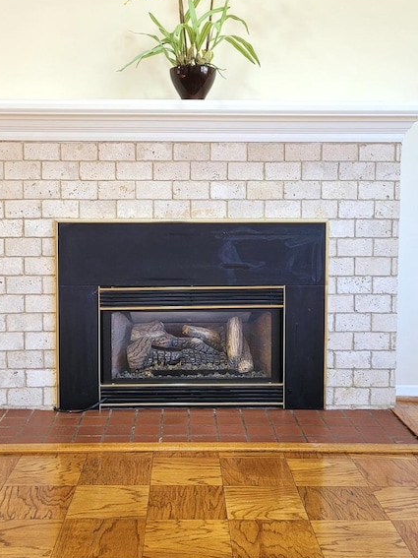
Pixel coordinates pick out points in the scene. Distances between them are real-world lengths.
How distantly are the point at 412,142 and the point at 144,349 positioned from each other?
59.3 inches

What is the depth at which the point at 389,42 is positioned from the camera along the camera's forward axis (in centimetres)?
288

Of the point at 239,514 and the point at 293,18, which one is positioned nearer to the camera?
the point at 239,514

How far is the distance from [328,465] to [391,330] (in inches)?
30.2

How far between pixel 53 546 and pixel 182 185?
1.47 metres

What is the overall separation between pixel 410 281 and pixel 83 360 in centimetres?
150

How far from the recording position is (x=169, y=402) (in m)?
2.86

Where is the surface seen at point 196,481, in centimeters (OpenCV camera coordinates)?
(-4, 66, 220)

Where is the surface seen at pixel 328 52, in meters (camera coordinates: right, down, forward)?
(0.53, -1.00, 2.87)

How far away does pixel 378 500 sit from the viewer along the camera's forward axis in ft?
6.87

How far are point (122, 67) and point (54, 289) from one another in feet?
3.32

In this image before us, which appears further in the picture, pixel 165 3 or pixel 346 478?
pixel 165 3

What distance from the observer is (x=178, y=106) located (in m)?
2.54

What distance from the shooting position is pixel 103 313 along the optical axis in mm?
2797

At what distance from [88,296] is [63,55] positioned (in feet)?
3.46

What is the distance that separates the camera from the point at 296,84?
2884 mm

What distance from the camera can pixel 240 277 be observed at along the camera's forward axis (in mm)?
2797

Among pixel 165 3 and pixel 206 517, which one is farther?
pixel 165 3

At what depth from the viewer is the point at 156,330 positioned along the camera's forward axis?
291 centimetres

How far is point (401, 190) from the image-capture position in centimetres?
298

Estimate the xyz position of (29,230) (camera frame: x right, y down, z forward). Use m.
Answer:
(-0.75, -0.20, 2.73)
